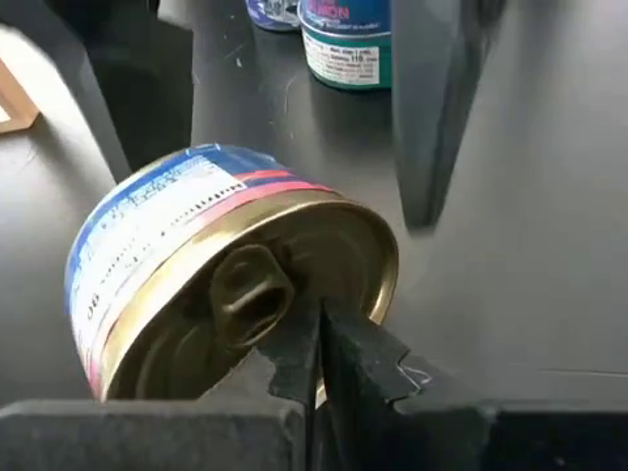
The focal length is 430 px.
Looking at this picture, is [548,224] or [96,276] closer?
[96,276]

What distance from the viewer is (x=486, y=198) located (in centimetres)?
18.2

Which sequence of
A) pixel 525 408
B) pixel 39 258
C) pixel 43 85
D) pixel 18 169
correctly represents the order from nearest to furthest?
pixel 525 408 → pixel 39 258 → pixel 18 169 → pixel 43 85

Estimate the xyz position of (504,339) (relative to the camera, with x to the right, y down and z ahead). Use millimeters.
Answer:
(62, 34, 144)

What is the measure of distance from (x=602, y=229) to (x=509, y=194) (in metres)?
0.034

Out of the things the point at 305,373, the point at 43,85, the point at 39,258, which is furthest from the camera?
the point at 43,85

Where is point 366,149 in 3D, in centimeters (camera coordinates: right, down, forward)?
(2.5, -4.2, 20.9)

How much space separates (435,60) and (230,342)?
0.219 feet

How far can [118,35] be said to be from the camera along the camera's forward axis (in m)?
0.113

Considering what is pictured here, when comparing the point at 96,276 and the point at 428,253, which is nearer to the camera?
the point at 96,276

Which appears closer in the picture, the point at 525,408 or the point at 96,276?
the point at 525,408

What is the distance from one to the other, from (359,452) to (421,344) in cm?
7.9

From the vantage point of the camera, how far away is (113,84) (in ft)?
0.357

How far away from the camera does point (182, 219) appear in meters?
0.082

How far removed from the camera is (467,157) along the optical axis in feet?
0.646

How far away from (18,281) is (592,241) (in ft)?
0.794

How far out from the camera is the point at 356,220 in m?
0.099

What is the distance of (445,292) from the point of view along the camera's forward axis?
0.157 m

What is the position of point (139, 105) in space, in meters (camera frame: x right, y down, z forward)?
(-0.049, -0.037, 0.116)

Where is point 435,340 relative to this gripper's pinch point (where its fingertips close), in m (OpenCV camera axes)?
(0.039, 0.016, 0.037)

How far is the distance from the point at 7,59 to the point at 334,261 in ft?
1.262

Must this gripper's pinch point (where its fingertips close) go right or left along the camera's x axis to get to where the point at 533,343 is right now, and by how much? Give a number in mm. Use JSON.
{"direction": "right", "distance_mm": 69}

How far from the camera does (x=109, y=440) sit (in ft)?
0.110

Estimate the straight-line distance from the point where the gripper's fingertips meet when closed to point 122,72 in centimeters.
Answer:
8.4

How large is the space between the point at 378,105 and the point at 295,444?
215mm

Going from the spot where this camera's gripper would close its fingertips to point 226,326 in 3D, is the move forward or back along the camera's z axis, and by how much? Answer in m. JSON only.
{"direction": "back", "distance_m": 0.023}

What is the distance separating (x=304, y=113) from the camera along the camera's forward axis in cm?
23.4
